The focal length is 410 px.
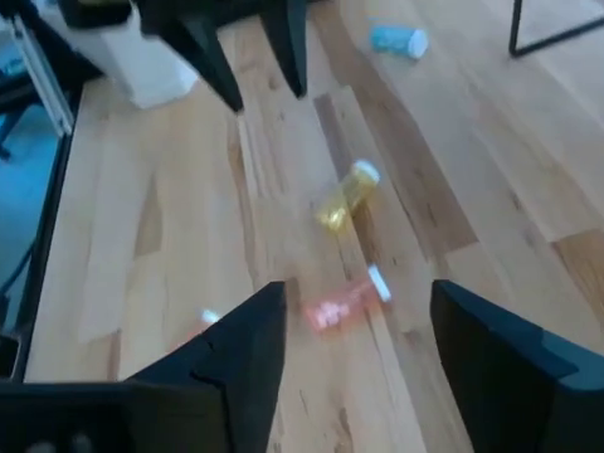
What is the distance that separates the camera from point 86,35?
447 millimetres

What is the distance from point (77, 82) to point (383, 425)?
24.25 inches

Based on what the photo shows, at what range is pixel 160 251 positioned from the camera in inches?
15.58

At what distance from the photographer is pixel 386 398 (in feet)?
0.876

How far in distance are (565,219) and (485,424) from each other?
0.897 feet

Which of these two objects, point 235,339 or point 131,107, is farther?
point 131,107

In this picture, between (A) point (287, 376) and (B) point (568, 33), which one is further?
(B) point (568, 33)

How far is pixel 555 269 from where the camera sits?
0.276m

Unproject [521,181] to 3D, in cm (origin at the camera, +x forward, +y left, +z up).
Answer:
(31.9, -17.8, 3.6)

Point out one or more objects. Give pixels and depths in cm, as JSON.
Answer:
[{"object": "yellow bottle", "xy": [345, 199], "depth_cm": 36.1}]

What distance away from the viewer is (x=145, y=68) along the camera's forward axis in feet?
1.596

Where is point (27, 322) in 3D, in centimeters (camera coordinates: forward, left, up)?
(39.0, 25.4, -8.9)

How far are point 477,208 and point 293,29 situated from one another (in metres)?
0.195

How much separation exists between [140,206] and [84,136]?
0.589 ft

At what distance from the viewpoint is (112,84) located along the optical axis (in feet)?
1.935

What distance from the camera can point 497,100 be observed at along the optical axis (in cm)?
37.0

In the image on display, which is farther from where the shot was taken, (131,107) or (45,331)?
(131,107)

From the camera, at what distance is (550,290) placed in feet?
0.885
